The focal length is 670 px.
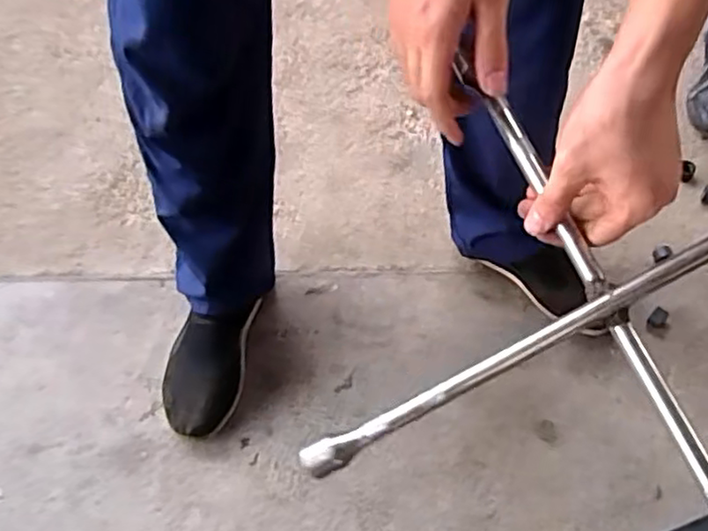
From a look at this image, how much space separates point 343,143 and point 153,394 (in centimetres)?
50.4

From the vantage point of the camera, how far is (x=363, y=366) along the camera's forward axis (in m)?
0.935

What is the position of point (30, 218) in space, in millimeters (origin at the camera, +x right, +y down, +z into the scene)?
(-492, -67, 1106)

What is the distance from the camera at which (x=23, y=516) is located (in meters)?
0.856

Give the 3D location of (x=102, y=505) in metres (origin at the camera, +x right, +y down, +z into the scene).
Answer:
(-0.310, 0.301, 0.854)

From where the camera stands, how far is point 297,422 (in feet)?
2.948

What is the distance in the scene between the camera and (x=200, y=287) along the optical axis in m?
0.878

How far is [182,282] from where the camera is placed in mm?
919

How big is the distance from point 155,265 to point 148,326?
0.107m

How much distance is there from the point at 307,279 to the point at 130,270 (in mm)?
266

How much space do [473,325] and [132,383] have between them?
0.478m

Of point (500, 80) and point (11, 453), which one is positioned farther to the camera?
point (11, 453)

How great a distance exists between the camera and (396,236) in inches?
41.71

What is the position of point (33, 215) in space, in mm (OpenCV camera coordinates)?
(-490, -73, 1113)

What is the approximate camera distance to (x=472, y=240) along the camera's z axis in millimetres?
935

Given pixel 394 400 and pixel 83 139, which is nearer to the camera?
pixel 394 400

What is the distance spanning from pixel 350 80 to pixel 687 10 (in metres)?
0.926

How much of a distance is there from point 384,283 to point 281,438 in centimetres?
27.9

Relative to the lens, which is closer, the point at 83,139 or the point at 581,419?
the point at 581,419

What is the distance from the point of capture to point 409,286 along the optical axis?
1011 mm

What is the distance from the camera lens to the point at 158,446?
2.920 feet

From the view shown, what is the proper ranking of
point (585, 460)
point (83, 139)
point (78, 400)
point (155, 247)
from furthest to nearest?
point (83, 139)
point (155, 247)
point (78, 400)
point (585, 460)

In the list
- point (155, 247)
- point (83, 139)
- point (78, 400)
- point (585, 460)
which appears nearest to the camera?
point (585, 460)
